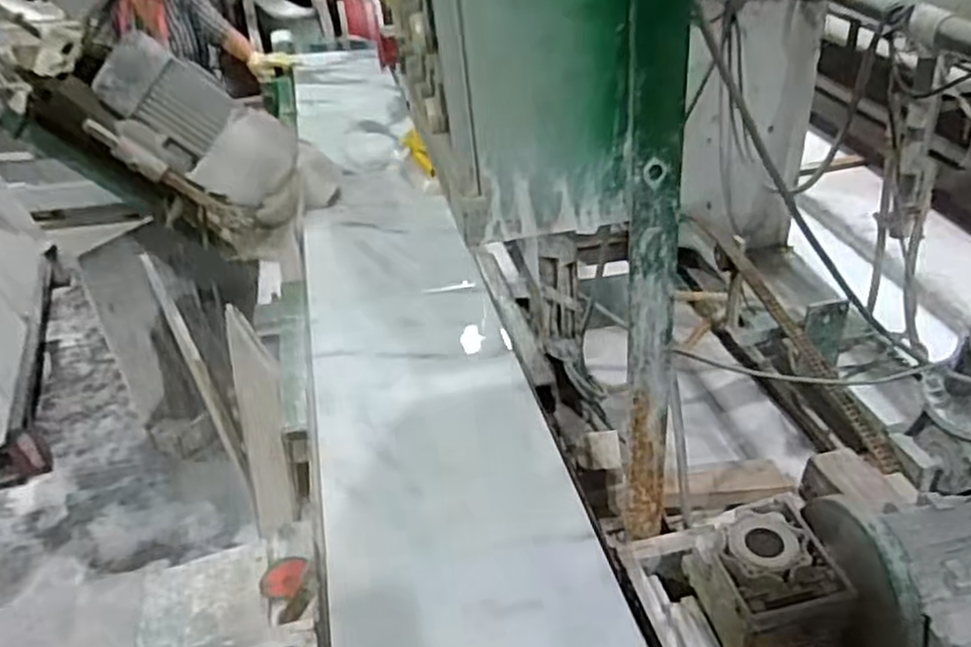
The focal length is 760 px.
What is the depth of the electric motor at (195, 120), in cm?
151.1
